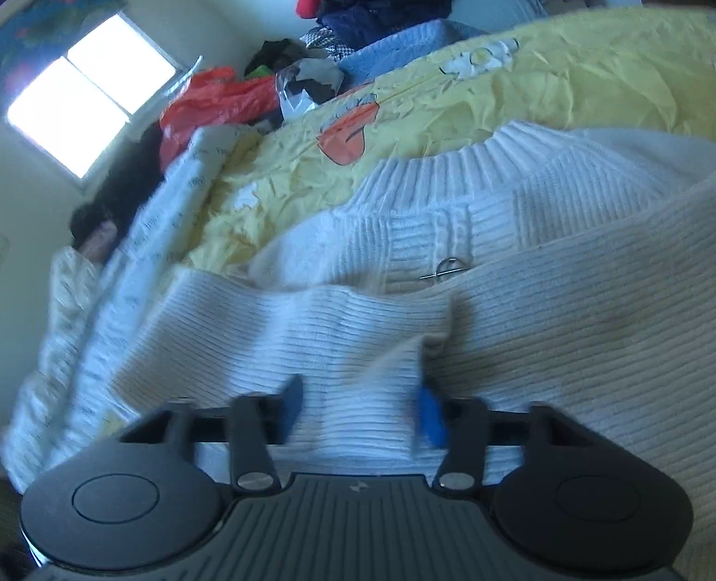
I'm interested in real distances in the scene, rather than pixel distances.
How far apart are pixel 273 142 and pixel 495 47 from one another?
0.384 metres

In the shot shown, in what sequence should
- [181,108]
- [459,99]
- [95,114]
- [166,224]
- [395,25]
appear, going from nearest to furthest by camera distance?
[459,99] < [166,224] < [181,108] < [395,25] < [95,114]

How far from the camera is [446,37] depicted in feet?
1.468

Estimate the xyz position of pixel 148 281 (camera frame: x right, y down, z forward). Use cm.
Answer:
(-30.2, -1.5, 43.1)

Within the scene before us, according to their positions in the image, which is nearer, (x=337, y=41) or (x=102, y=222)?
(x=102, y=222)

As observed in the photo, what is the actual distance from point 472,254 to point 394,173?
0.336ft

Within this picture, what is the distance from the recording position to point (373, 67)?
0.556m

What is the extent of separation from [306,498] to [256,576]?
0.019 metres

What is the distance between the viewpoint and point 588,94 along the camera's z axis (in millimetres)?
188

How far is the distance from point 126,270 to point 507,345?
0.574 m

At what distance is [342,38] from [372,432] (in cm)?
145.0

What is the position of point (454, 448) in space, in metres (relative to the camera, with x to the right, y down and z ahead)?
(0.021, 0.034, 0.068)

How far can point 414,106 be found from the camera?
12.41 inches

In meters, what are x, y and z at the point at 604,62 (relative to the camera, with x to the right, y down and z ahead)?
(0.210, -0.198, 0.187)

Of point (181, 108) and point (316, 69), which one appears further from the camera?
point (181, 108)

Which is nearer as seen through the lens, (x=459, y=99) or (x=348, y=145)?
(x=459, y=99)

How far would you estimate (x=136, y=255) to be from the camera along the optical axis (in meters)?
0.479

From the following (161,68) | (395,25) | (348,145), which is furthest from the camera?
(161,68)

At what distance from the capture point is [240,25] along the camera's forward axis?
6.209 feet

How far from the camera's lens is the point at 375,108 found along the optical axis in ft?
1.210

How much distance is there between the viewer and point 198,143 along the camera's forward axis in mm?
528

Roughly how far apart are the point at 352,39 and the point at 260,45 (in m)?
1.478

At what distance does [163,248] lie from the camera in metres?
0.445
